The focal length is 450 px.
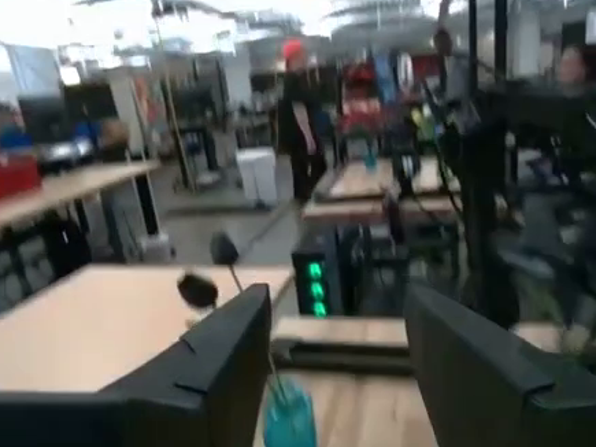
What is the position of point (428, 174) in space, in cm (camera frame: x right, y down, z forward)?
(59.2, -22.0, 201.3)

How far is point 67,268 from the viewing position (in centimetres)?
326.5

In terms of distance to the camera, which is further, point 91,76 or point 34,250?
point 91,76

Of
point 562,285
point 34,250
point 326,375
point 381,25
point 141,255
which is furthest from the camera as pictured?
point 381,25

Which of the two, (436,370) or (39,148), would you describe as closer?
(436,370)

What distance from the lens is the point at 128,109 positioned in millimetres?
5341

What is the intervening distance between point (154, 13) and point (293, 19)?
5.294ft

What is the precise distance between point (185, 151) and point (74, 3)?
198.4cm

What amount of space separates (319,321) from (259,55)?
4.938 metres

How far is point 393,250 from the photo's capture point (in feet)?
8.872

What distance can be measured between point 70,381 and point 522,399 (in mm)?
960

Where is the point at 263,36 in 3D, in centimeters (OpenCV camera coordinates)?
(-40.2, -220.2, 525.4)

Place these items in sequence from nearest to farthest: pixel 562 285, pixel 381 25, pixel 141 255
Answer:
pixel 562 285, pixel 141 255, pixel 381 25

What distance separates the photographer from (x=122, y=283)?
4.238 feet

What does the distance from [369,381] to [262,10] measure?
5222 mm

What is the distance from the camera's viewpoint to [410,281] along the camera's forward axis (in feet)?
9.093

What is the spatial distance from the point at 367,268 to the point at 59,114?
117.29 inches

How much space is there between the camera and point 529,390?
2.36 inches

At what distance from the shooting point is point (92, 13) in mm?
5089

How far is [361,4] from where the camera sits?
16.568ft

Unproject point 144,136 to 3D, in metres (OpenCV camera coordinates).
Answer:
(-1.893, -1.072, 5.507)

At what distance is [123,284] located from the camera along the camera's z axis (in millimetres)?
1279

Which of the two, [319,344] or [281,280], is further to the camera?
[281,280]
